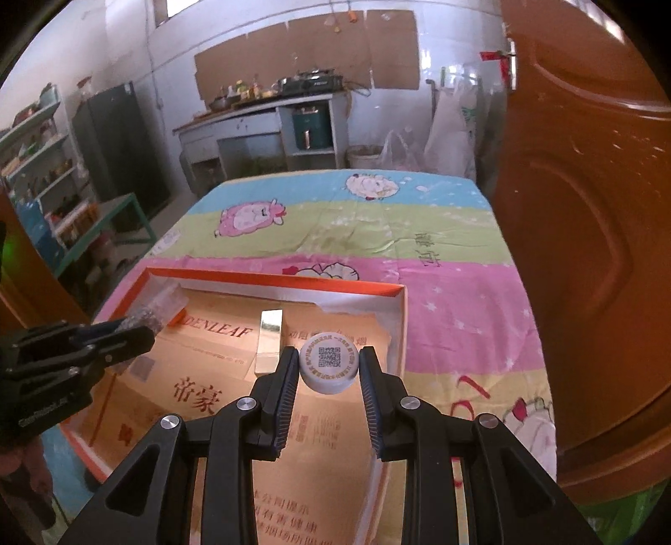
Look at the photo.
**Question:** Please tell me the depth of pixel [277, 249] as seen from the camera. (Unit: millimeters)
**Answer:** 304 mm

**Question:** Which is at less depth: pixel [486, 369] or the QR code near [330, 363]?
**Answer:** the QR code near [330, 363]

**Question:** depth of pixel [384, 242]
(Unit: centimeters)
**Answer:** 29.2 cm

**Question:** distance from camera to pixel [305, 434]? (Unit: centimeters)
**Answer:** 15.2 cm

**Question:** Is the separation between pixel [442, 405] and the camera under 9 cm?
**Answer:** no

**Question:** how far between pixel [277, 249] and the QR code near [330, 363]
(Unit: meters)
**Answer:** 0.213 m

